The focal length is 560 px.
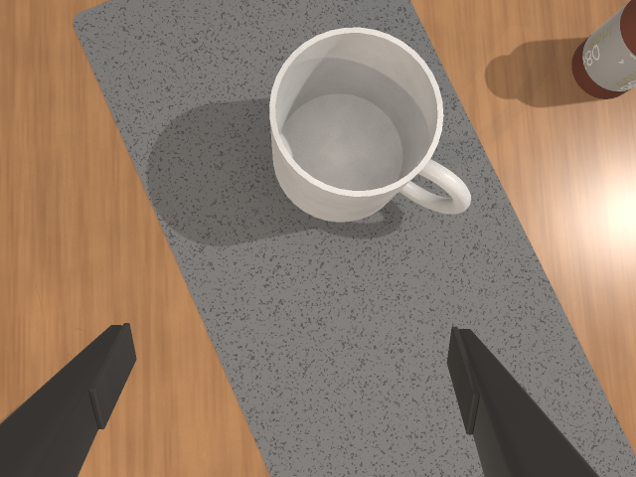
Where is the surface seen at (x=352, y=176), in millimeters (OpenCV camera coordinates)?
(23, -41, 373)

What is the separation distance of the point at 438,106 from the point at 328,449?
0.722ft

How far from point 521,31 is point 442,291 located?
0.194 m

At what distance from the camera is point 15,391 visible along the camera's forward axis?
0.349 metres

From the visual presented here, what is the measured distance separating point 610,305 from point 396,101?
200 mm

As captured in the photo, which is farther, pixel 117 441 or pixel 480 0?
pixel 480 0

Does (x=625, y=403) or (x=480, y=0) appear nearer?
(x=625, y=403)

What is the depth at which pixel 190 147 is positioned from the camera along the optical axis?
373 mm

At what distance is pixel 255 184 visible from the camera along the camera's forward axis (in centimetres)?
37.3

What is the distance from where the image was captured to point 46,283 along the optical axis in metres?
0.358

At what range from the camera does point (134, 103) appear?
37.4 centimetres

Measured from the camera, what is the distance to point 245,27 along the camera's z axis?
0.385m

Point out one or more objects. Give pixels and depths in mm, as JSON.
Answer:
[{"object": "mug", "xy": [358, 127], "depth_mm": 377}]

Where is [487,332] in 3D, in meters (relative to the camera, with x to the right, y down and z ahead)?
(0.112, 0.062, 0.371)

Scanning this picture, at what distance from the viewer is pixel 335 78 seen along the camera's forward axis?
0.352 metres

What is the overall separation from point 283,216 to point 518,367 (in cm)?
18.4

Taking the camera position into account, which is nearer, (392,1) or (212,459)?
(212,459)

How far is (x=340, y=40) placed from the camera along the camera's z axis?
30.0cm
